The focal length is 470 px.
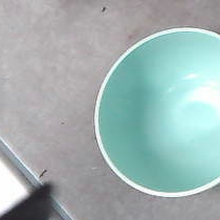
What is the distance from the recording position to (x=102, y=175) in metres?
0.393

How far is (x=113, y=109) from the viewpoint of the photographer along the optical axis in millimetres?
349

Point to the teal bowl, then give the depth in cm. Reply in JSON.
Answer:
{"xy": [178, 110], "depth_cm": 37.1}

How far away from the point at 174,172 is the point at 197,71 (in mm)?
80

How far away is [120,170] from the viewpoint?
0.318 meters

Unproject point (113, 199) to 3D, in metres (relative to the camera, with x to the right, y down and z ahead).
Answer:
(0.003, 0.071, 0.383)

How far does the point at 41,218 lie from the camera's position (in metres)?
0.112

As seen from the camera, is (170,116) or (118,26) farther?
(118,26)

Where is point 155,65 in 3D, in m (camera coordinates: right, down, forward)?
(0.035, -0.034, 0.356)

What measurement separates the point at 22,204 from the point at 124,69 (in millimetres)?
244

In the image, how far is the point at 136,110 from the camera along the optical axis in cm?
36.6

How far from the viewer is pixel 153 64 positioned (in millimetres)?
355

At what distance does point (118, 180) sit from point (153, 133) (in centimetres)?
4.9

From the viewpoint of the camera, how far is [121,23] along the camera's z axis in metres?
0.425

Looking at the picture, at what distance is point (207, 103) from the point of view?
0.364 metres

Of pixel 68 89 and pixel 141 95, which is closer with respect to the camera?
pixel 141 95

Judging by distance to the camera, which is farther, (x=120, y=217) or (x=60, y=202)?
(x=60, y=202)

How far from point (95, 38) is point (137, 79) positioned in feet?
0.305
